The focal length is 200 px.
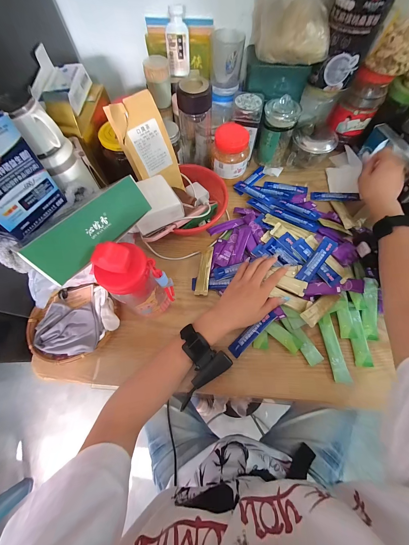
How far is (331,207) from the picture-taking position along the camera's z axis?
1.546ft

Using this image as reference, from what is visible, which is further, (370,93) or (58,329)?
(370,93)

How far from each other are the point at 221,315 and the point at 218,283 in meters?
0.081

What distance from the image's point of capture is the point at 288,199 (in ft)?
1.522

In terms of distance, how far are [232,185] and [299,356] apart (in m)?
0.404

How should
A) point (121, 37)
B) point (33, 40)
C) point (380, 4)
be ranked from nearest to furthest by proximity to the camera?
point (380, 4)
point (33, 40)
point (121, 37)

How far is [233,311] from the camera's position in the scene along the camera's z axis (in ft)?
1.089

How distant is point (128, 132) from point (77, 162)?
0.347ft

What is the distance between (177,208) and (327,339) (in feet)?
1.177

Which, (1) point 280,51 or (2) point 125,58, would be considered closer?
(1) point 280,51

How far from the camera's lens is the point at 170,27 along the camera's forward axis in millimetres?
390

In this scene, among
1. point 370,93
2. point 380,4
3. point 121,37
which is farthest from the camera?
point 121,37

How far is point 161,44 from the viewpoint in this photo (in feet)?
1.378

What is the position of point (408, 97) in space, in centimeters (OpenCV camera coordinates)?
(43.1, -37.1, 42.6)

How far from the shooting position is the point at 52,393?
0.913 meters

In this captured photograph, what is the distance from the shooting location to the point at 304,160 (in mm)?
513

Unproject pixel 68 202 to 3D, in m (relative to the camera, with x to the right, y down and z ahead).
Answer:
(-0.233, -0.121, 0.344)

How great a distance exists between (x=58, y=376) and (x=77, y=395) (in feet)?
2.542

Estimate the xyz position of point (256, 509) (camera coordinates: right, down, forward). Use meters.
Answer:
(0.052, 0.236, 0.200)

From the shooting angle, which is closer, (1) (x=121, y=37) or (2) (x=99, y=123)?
(2) (x=99, y=123)

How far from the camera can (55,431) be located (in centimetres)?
88.7

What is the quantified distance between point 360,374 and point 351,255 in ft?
0.722

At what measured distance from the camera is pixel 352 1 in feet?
1.058
